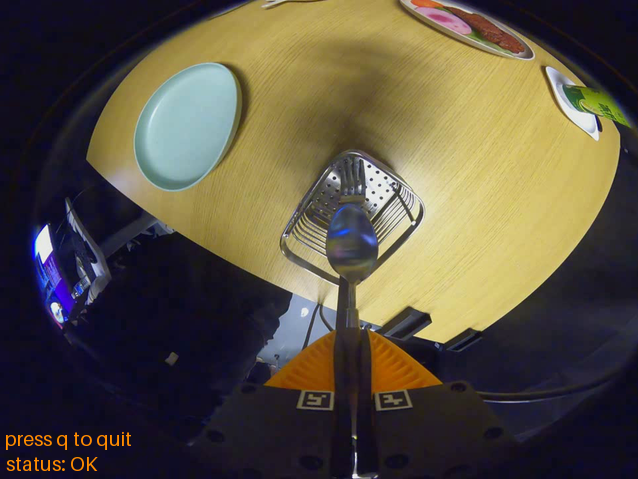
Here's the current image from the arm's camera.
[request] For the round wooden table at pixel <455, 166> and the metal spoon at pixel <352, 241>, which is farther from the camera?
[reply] round wooden table
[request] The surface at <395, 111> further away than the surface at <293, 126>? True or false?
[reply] False.
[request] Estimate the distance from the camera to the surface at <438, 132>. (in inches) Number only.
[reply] 6.9
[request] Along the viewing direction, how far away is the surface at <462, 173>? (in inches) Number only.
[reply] 7.4
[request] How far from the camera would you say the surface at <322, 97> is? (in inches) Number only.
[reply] 7.4
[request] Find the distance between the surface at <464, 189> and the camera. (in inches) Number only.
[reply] 7.7
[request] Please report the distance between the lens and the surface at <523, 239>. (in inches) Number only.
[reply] 7.8
